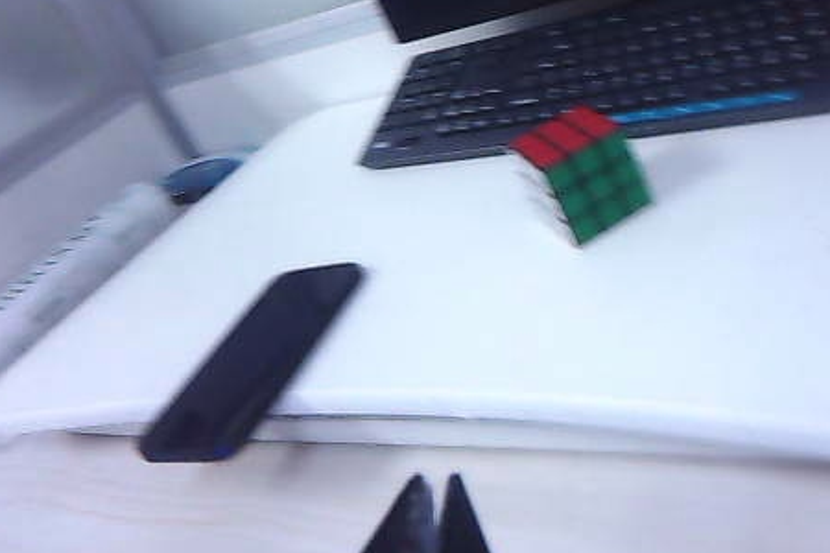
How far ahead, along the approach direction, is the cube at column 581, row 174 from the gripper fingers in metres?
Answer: 0.351
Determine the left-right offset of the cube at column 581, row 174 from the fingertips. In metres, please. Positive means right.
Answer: 0.038
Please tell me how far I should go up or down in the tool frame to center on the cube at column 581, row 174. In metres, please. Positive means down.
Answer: 0.185
